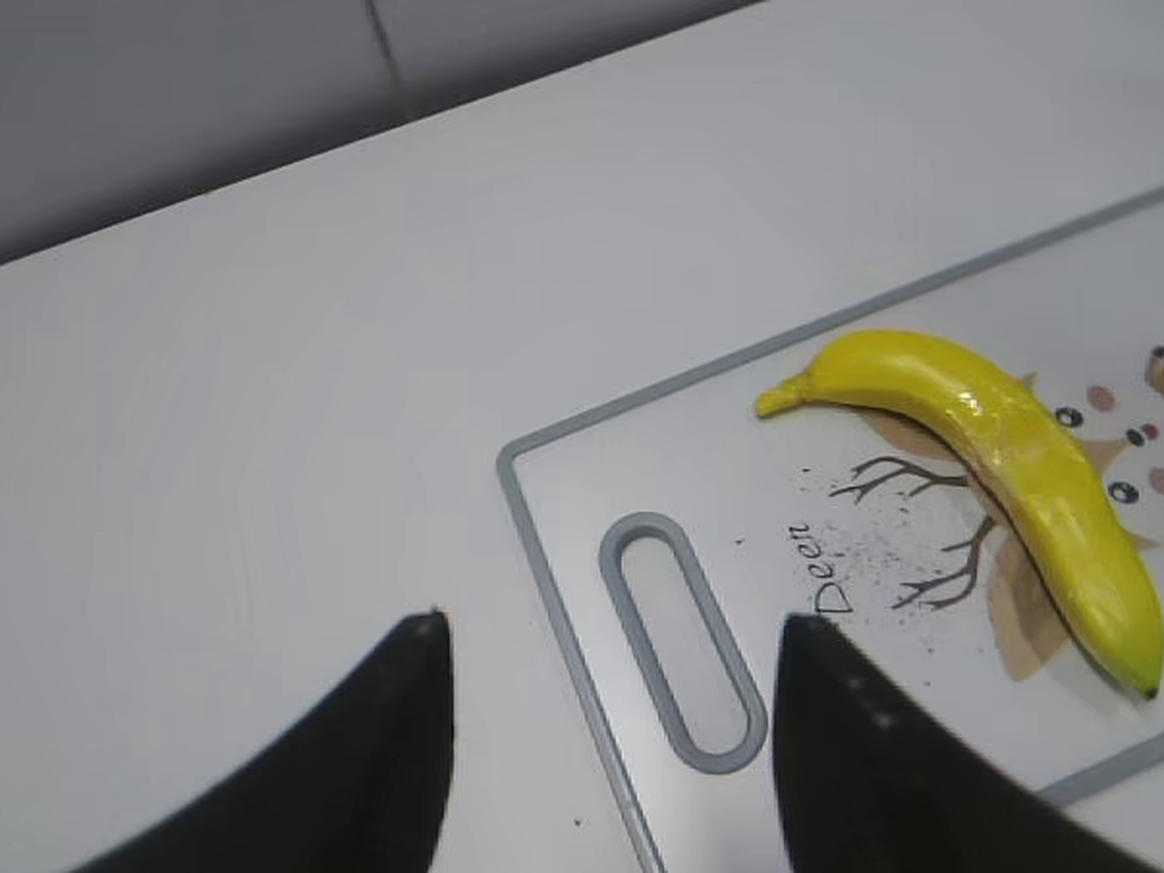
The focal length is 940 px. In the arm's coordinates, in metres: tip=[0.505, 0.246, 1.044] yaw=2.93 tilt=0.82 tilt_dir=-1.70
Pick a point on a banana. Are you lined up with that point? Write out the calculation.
Banana: pixel (923, 377)
Going straight down, the gripper lands at: (656, 836)
Error right in the image: about 0.114 m
Error up in the image: about 0.175 m
Image right, in the arm's axes = (cos(yaw), sin(yaw)) = (cos(2.93), sin(2.93)) = (-0.978, 0.210)
Image up, in the arm's axes = (-sin(yaw), cos(yaw)) = (-0.210, -0.978)
Move = error right * image right + error up * image up = 0.114 * (-0.978, 0.210) + 0.175 * (-0.210, -0.978) = (-0.148, -0.147) m
Target = tip + move = (0.505, 0.246) + (-0.148, -0.147) = (0.357, 0.099) m
Length of the move = sqrt((-0.148)^2 + (-0.147)^2) = 0.209 m
Lined up (within 0.02 m)? 0.209 >= 0.02, so no
